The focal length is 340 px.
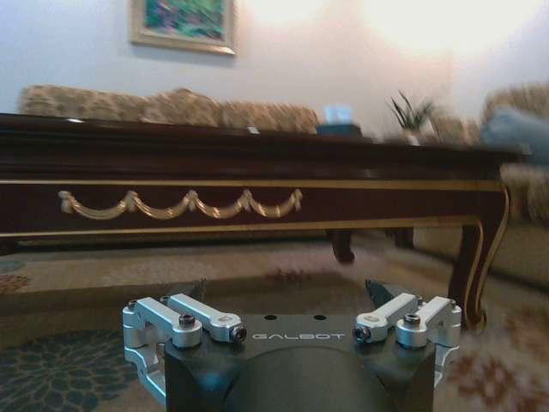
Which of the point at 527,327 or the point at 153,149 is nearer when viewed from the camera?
the point at 153,149

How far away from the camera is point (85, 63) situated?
247.9cm

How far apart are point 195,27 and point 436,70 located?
2.37 meters

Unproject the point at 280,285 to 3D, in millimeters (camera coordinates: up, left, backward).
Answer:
(-290, -32, -1306)

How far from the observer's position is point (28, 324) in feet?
3.08

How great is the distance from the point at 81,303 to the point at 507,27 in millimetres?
3732

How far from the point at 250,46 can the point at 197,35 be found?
1.443 feet

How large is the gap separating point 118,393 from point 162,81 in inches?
97.74

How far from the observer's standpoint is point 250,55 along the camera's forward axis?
2826mm

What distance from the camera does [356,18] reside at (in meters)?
3.06

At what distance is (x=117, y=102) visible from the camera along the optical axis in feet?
7.60

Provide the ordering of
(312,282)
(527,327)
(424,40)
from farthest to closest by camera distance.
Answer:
(424,40)
(312,282)
(527,327)

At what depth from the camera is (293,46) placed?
2.92m

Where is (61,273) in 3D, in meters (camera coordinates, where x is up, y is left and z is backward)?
(-0.263, 0.878, -1.397)

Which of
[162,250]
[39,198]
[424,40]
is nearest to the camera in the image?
[39,198]

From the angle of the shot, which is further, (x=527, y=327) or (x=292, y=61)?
(x=292, y=61)

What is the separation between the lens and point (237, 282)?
133.2cm

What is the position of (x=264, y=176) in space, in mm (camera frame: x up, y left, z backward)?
(69, 15, -695)

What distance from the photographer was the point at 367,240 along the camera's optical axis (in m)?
2.17

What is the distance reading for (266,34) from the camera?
2.84 m

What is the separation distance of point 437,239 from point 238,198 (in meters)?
1.39

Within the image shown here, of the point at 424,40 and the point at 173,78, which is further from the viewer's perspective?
the point at 424,40

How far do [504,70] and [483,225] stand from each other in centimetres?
279.8
